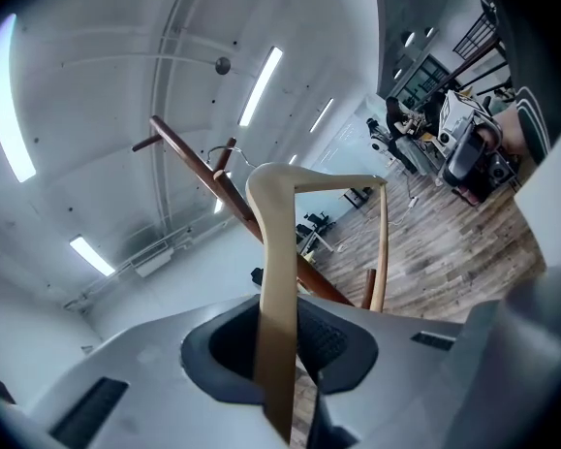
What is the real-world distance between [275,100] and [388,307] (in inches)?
174.40

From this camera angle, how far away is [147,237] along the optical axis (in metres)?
2.493

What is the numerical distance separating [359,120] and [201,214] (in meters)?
5.826

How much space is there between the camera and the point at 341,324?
6.6 centimetres

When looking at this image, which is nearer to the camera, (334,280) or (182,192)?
(334,280)

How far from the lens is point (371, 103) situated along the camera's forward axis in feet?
11.579

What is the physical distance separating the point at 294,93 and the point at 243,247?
468.9cm

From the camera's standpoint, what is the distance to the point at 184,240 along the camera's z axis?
310.9 cm

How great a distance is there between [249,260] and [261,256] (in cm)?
41.1

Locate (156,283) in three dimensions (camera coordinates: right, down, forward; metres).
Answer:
(-2.847, 1.393, 2.595)

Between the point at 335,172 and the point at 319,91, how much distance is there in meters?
2.847

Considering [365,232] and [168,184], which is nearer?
[168,184]

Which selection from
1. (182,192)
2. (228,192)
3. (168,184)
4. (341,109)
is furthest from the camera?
(341,109)

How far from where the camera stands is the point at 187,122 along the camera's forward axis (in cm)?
181.6

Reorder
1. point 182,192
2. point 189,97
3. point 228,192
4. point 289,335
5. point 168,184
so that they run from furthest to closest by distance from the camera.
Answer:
point 182,192 > point 168,184 > point 189,97 > point 228,192 > point 289,335

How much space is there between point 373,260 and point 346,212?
368.8 centimetres

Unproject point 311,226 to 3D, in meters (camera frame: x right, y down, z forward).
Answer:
(1.303, 0.082, 6.087)

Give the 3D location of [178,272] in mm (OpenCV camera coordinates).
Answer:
(-2477, 1182, 3024)

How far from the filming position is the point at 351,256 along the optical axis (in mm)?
2642

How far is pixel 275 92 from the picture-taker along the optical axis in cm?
274.7

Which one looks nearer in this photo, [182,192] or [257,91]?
[257,91]

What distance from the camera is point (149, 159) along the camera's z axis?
1566 millimetres

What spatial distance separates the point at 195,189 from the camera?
3.150m
